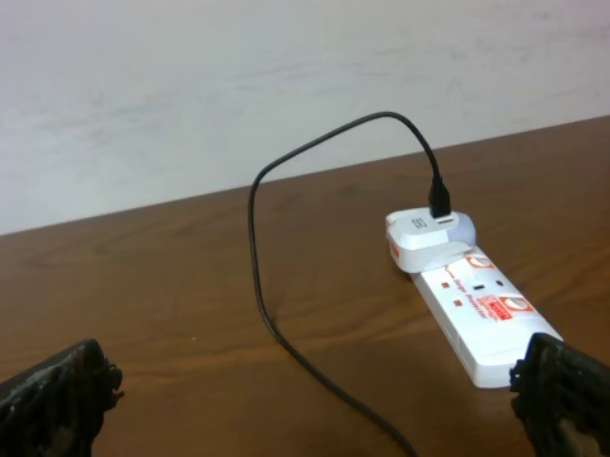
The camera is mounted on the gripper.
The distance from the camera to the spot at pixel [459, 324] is 11.4 inches.
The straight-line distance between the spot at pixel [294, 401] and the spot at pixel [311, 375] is 1.0 inches.
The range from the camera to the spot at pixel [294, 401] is 11.2 inches.
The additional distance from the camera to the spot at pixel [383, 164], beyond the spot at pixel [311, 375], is 11.6 inches.
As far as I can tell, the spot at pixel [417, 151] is 24.1 inches from the camera.
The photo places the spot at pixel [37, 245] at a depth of 22.3 inches.
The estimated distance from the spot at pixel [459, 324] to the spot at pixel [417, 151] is 14.7 inches.
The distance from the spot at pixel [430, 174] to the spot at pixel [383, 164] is 3.0 inches.
